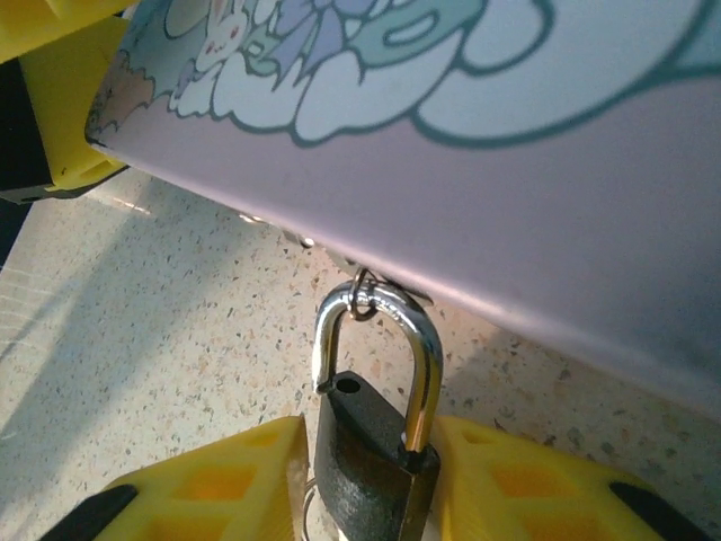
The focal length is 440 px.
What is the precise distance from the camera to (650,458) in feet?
0.26

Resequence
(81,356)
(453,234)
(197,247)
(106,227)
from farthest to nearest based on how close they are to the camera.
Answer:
1. (106,227)
2. (81,356)
3. (197,247)
4. (453,234)

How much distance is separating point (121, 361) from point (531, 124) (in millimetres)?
240

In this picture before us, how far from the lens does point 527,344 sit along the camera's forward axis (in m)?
0.10

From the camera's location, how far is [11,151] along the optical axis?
0.412 ft

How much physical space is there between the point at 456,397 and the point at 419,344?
41mm

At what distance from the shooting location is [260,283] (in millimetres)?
169

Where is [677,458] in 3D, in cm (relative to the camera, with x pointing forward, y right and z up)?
(7.6, 5.5, -3.2)

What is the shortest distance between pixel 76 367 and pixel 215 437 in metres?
0.16

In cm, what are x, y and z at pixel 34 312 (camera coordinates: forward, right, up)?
(35.3, -26.5, -3.0)

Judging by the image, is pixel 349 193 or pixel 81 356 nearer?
pixel 349 193

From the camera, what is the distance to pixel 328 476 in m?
0.09

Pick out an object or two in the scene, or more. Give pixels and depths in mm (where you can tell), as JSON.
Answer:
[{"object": "padlock", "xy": [366, 451], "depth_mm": 82}, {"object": "thin wire ring", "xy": [305, 508]}, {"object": "chrome shackle", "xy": [419, 338], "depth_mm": 71}, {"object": "pastel cartoon tin", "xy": [541, 203], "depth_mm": 34}]

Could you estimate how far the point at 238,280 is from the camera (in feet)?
0.59

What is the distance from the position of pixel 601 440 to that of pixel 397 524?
0.04 meters

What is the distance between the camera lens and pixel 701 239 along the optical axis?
0.03 m

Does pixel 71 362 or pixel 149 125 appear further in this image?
pixel 71 362

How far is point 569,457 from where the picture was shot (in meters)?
0.07
